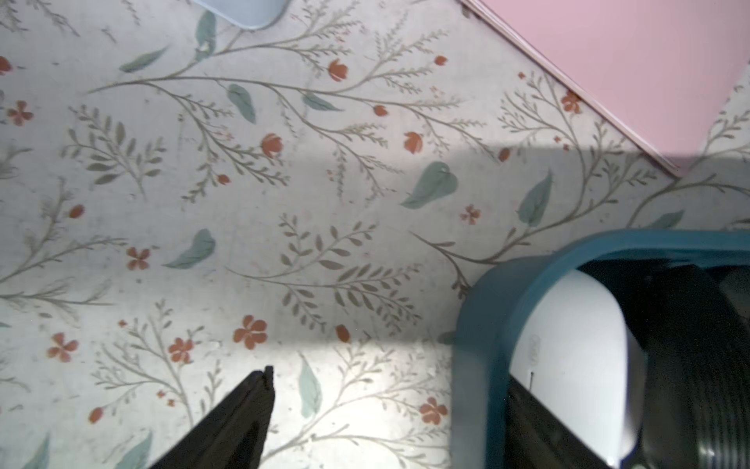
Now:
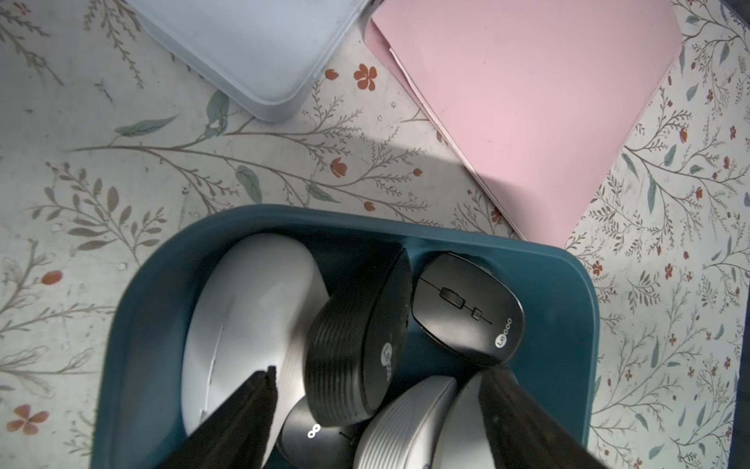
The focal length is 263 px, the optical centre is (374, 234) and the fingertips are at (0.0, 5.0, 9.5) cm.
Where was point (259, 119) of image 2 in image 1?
[247, 31]
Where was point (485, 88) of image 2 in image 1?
out of view
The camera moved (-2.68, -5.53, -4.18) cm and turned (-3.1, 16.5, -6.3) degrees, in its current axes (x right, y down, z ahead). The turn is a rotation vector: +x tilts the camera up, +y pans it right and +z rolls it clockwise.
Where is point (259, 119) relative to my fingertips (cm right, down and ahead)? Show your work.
Match in image 1: (247, 31)
Lens distortion: small
Corrected for the turn = (247, 31) rotated by (3.1, -16.5, 6.3) degrees = (157, -60)
Parallax in y = -60 - 119 = -179 px
Pixels from centre = -60 - 234 = -294 px
Depth = (focal length · move down - pixels from centre · move ahead) / parallax = (263 · (-5.53) - (-294) · (-4.18)) / (-179) = (-1454.39 - 1228.92) / (-179) = -2683.31 / (-179) = 15.0 cm
Right of the camera ≈ -6.5 cm
Down from the camera ≈ -6.1 cm
From the fingertips = (right, down, depth) - fingertips = (-6.5, -6.1, 15.0) - (0.0, 5.0, 9.5) = (-6.5, -11.1, 5.5) cm
If I closed now, would that point be between the fingertips? no
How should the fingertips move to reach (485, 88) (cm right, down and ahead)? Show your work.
Match in image 1: out of view, so can't triangulate
Depth by eye ≈ 19.3 cm
Right of the camera ≈ 8.2 cm
Down from the camera ≈ -10.1 cm
From the fingertips = (right, down, depth) - fingertips = (8.2, -10.1, 19.3) - (0.0, 5.0, 9.5) = (8.2, -15.1, 9.8) cm
If I closed now, would that point be between the fingertips? no
